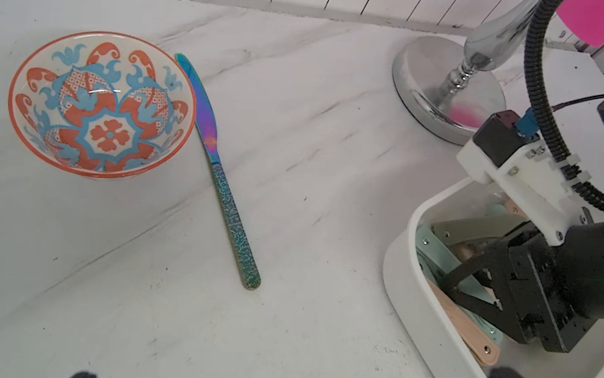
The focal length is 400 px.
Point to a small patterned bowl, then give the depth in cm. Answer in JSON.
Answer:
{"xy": [104, 102], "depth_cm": 32.0}

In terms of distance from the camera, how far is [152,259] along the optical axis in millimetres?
294

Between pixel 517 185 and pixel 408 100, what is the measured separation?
0.191 metres

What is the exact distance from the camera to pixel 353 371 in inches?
12.48

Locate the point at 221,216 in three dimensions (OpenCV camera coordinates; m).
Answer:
(-0.066, 0.020, 0.329)

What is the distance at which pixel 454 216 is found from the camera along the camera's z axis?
1.294 feet

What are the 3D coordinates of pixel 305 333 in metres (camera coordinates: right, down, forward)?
(0.001, 0.100, 0.315)

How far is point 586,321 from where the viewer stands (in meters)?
0.288

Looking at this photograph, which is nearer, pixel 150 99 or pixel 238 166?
pixel 150 99

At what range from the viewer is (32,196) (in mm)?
280

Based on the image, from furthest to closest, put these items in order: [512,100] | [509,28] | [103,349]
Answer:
[512,100] → [509,28] → [103,349]

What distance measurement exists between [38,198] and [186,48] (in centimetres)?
19.0

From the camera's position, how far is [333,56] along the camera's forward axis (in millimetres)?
464

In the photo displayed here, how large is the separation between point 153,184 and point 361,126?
0.221 m

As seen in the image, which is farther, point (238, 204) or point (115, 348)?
point (238, 204)

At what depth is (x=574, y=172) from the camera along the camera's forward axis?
28.0cm

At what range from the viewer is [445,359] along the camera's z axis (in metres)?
0.306

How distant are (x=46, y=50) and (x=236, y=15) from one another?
0.216 metres

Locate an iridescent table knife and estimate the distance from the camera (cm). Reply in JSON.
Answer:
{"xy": [218, 168], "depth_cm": 34.1}
